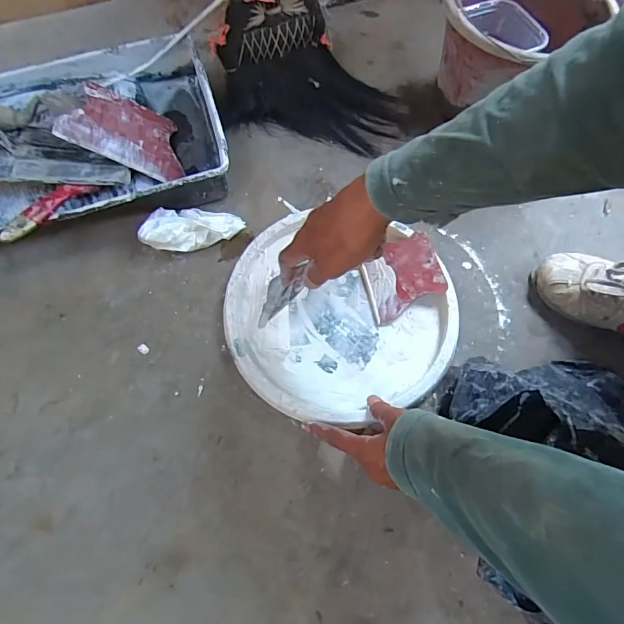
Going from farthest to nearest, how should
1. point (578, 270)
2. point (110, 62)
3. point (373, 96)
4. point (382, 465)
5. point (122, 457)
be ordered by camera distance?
point (373, 96) > point (110, 62) > point (578, 270) > point (122, 457) > point (382, 465)

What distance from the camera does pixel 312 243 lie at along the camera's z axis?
383 millimetres

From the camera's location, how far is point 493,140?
0.274 m

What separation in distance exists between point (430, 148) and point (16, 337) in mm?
533

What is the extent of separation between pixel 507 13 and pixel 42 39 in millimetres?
744

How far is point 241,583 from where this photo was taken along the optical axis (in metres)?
0.441

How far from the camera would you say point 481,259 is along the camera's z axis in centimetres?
60.0

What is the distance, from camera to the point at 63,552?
445mm

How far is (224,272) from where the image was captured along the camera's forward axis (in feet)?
1.909

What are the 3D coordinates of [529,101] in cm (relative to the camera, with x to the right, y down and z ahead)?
(13.3, -12.9, 25.9)

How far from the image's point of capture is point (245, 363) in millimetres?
515

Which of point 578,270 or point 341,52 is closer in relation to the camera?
point 578,270

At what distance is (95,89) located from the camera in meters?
0.595

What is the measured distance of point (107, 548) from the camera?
0.448m

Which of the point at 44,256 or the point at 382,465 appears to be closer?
the point at 382,465

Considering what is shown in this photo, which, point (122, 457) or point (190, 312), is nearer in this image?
point (122, 457)

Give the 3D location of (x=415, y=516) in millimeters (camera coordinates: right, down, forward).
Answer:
(115, 227, 472)

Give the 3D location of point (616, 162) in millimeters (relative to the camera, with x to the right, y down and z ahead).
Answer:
(180, -89, 252)

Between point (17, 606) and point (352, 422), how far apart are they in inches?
15.21

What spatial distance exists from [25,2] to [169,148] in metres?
0.255

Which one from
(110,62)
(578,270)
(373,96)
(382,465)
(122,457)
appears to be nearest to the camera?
(382,465)

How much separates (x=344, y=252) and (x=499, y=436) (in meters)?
0.215

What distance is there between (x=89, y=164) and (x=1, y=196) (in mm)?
127
